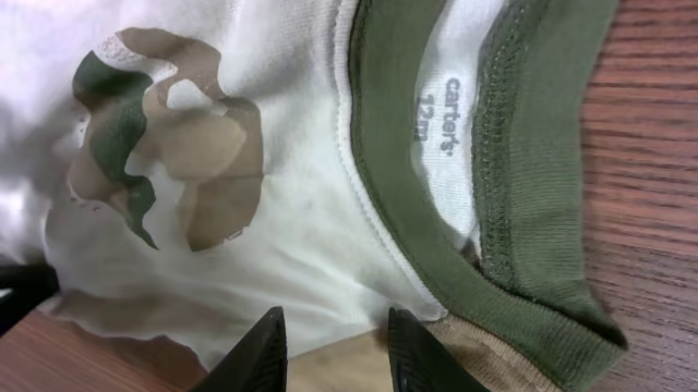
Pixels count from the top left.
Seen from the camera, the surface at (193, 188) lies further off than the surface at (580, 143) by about 5.4cm.
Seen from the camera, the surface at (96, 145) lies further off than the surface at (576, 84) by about 7.3cm.
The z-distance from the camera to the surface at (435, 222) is 9.9cm.
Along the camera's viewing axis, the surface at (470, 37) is 8.2cm out.
